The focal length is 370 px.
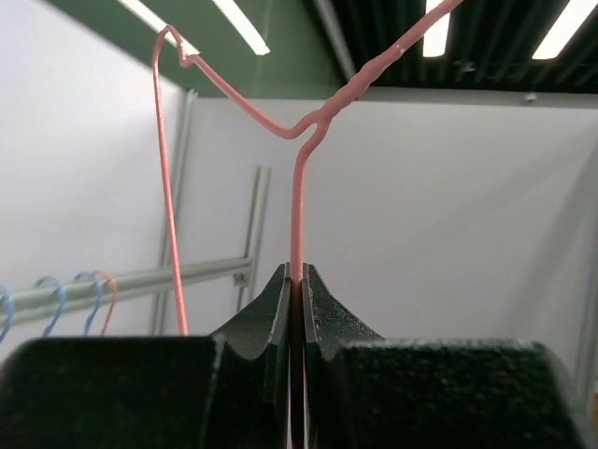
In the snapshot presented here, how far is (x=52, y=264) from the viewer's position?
2.351 ft

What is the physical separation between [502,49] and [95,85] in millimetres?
3627

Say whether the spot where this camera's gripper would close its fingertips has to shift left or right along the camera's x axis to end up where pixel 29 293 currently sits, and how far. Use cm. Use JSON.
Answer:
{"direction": "left", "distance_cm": 26.0}

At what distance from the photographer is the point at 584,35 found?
2848mm

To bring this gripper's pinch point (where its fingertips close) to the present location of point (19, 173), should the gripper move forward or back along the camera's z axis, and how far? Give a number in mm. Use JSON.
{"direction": "forward", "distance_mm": 485}

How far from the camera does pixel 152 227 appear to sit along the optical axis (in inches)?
38.09

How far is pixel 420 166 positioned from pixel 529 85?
3766 millimetres

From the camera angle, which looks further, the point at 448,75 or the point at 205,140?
the point at 448,75

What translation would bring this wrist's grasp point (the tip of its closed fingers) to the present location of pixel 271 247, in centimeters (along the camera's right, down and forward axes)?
(-7.4, 2.6, 78.2)

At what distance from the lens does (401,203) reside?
33.74 inches

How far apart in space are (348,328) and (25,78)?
2.550 feet

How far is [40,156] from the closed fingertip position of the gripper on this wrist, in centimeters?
71.8

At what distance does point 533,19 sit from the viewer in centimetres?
279.9

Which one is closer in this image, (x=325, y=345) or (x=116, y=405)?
(x=116, y=405)

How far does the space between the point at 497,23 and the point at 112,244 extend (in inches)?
133.67

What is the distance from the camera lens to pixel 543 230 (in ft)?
2.54

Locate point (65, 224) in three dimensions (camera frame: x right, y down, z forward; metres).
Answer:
(-0.475, -0.011, 0.732)

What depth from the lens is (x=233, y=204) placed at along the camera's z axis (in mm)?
970

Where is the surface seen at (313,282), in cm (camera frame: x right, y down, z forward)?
(0.4, 1.7, 12.0)

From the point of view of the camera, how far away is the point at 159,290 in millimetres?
540

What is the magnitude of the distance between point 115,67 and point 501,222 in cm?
90.4

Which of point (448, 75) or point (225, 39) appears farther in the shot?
point (448, 75)

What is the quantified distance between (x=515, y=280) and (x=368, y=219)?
34.2cm

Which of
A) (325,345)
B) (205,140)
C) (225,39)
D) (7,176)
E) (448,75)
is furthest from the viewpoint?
(448,75)

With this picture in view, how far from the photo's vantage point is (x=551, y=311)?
2.506 ft

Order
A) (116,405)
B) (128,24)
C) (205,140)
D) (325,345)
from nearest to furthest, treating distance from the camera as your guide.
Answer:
(116,405) → (325,345) → (205,140) → (128,24)

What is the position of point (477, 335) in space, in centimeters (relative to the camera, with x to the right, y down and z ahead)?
(39.0, 23.2, 80.4)
